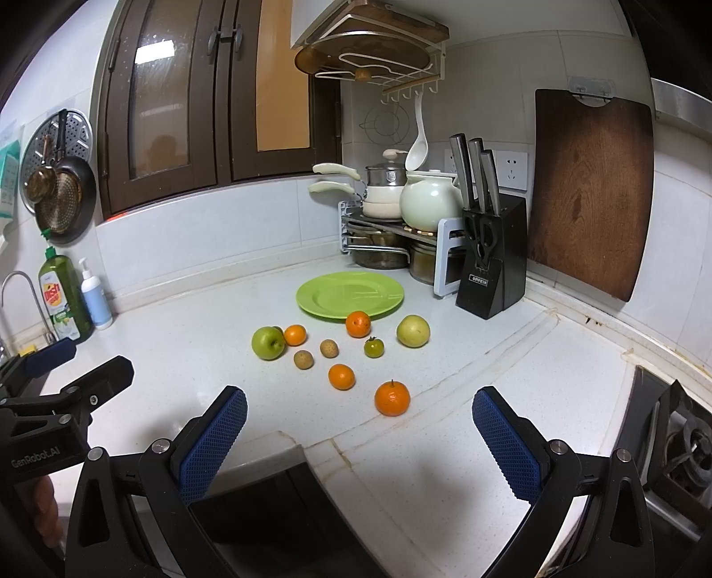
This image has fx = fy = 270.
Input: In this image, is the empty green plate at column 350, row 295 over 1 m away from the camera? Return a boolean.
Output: false
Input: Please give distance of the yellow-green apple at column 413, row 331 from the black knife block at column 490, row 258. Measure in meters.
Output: about 0.207 m
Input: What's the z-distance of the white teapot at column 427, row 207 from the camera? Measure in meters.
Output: about 0.517 m
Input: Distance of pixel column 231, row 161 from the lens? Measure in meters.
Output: about 0.640 m
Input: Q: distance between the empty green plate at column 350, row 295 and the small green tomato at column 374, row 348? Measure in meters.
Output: about 0.217 m
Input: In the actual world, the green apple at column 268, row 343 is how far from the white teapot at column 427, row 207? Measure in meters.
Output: about 0.393 m
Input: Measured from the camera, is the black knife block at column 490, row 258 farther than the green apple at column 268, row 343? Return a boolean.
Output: true
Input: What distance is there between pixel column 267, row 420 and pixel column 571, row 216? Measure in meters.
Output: about 0.623 m
